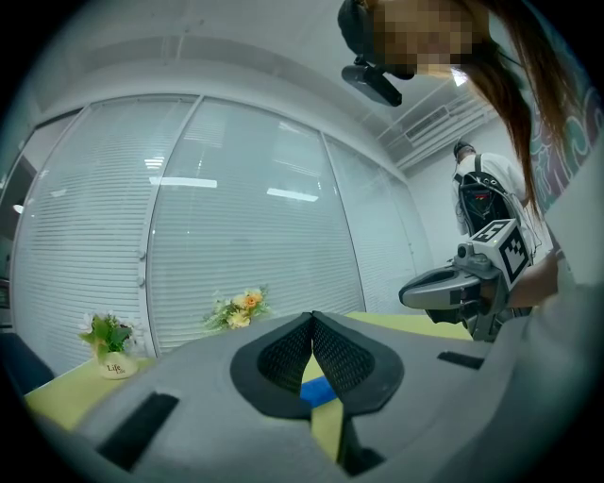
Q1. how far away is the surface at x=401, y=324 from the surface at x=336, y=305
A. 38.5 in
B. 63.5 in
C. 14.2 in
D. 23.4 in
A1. C

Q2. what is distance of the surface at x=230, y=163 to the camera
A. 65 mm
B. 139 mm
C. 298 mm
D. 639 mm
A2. D

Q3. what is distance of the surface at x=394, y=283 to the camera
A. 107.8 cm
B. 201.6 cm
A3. A

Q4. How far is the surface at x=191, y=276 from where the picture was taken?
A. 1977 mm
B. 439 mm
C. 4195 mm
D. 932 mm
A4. B

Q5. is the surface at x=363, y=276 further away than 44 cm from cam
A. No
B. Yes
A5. B

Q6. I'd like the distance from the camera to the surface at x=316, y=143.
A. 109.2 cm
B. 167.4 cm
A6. A

